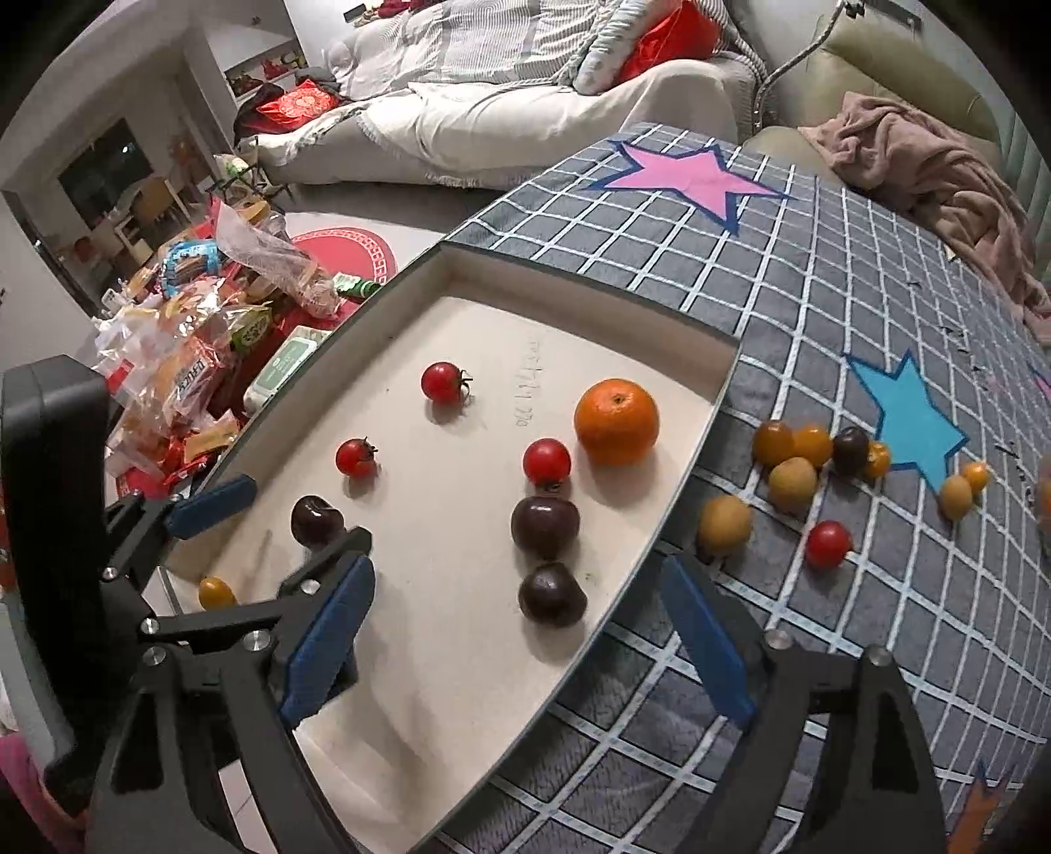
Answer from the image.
width (the red tomato at 545,460): 2.1 cm
line length the white tray at 458,674 to the red tomato at 545,460: 10.2 cm
